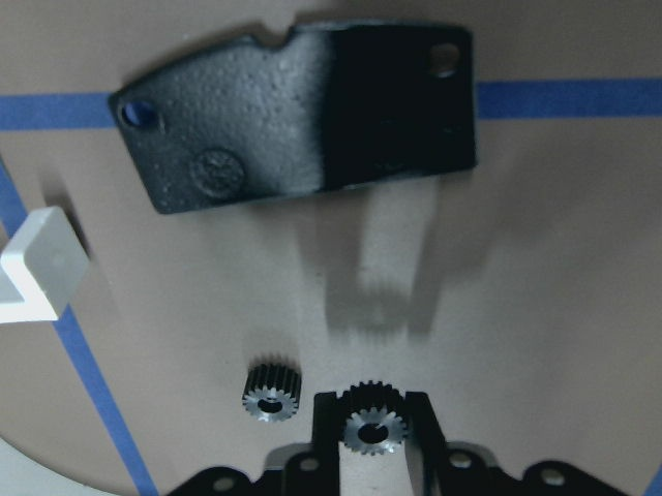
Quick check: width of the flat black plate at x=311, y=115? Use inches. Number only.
1.5

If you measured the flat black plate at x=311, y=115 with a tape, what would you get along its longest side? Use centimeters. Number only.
8.8

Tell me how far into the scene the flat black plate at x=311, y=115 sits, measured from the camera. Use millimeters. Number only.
118

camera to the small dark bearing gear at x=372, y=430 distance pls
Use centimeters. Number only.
14.9

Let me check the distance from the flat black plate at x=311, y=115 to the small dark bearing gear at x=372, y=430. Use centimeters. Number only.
9.6

